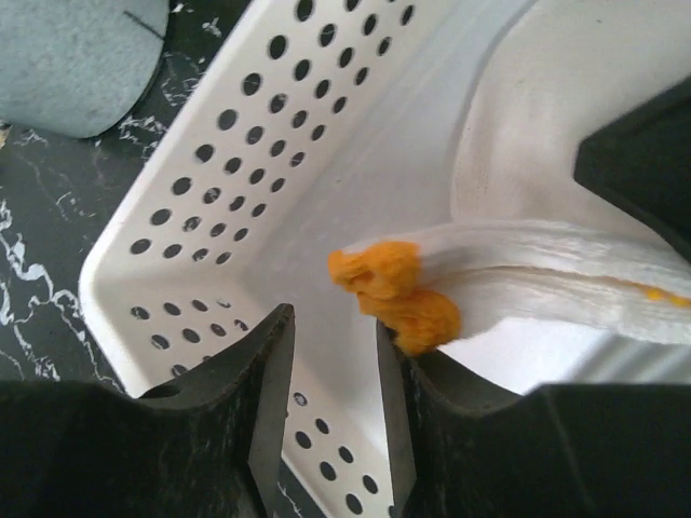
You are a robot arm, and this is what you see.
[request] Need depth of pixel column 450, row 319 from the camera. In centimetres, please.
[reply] 9.9 cm
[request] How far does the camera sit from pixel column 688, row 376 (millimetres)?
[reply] 135 mm
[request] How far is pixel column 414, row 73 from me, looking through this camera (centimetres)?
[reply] 18.8 cm
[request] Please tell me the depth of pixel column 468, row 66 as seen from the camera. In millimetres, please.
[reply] 173 mm
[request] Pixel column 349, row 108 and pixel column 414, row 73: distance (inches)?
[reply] 1.3 in
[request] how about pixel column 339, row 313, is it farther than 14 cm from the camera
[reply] yes
